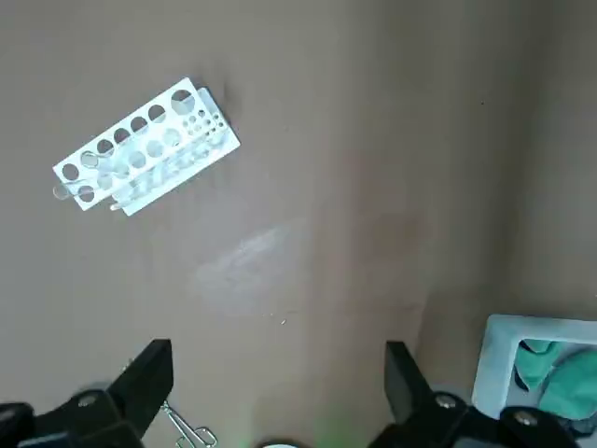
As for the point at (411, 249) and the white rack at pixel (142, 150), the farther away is the point at (411, 249).
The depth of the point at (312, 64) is 535 millimetres.
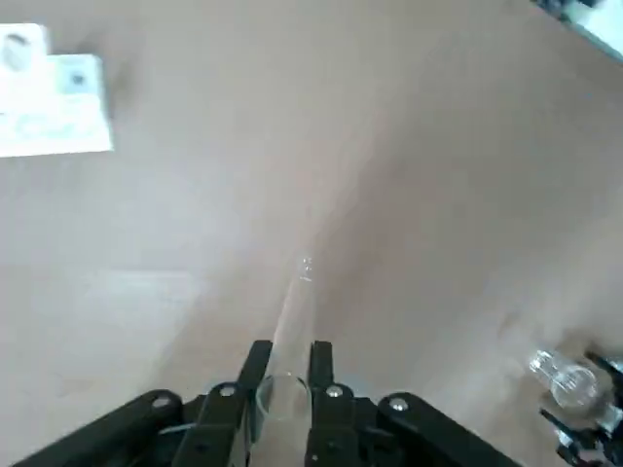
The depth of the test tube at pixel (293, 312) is 458 millimetres.
